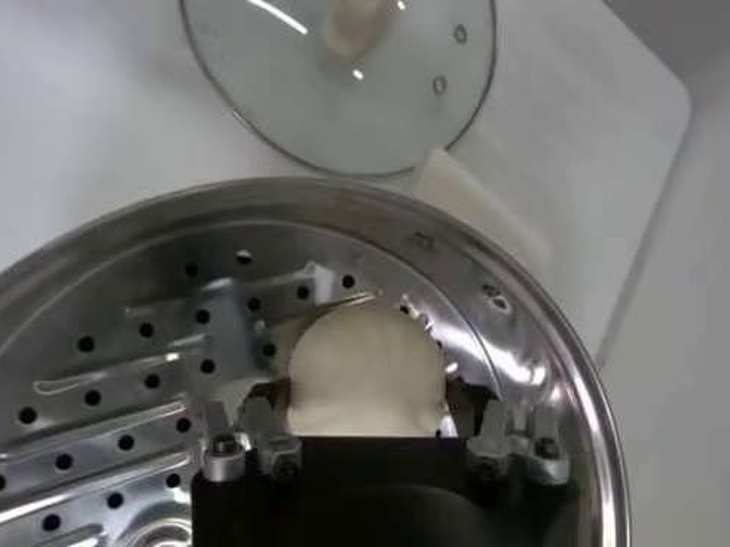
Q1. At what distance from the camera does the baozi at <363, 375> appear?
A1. 22.5 centimeters.

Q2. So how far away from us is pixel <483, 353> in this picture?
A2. 25.9 centimeters.

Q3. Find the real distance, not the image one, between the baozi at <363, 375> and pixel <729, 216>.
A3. 43.4 centimeters.

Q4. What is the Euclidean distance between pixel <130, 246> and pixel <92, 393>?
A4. 6.6 centimeters.

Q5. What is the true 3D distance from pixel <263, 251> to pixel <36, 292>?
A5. 9.5 centimeters.

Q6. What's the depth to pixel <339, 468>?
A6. 14.8 centimeters.

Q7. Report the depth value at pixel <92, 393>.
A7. 20.4 centimeters.

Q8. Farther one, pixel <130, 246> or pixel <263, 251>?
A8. Pixel <263, 251>.

